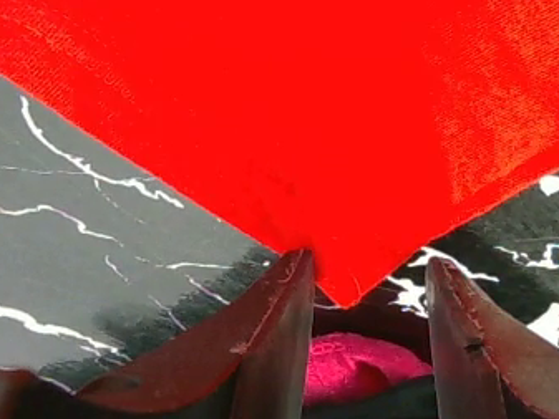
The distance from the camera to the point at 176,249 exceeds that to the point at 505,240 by 0.022 m.
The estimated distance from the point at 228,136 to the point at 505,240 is 0.068 m.
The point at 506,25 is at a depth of 0.104 m.
